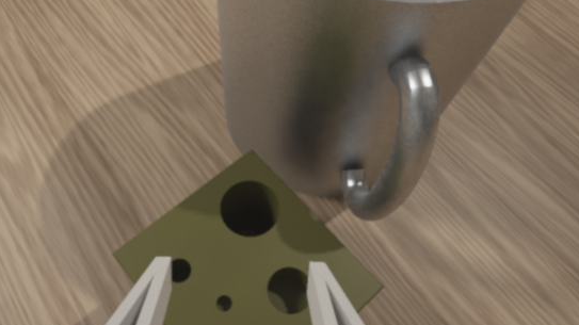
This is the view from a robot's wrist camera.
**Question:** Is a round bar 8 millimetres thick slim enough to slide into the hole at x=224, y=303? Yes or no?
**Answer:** No.

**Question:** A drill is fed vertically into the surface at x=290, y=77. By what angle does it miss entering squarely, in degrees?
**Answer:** 89°.

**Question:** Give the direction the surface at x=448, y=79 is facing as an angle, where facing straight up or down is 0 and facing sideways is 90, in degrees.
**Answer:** 89°.

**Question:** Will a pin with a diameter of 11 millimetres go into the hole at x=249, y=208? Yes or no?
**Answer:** Yes.

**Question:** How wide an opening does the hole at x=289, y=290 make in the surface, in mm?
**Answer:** 14 millimetres.

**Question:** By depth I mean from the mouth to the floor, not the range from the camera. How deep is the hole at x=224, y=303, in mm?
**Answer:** 4 millimetres.

